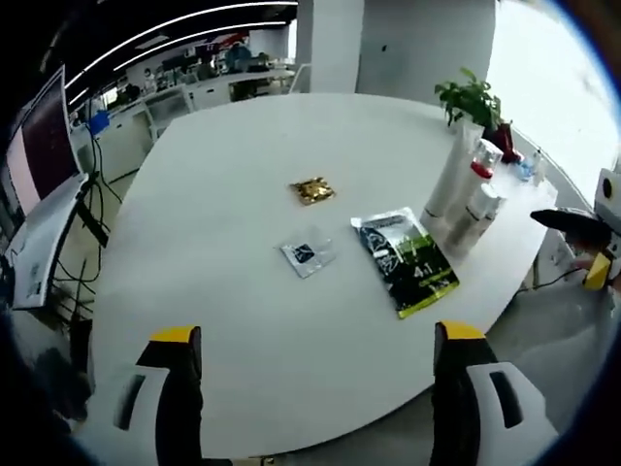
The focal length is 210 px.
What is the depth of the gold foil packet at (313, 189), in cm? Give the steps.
Actual size ≈ 6.1 cm
Endpoints: (297, 195), (329, 185)
Apparent size = √((329 − 297)² + (195 − 185)²) = 34 px
Distance = focal length × actual size / apparent size = 210 × 6.1 / 34 = 37.7 cm
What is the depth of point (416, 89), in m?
2.085
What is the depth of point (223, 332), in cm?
19.3
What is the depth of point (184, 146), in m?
0.496
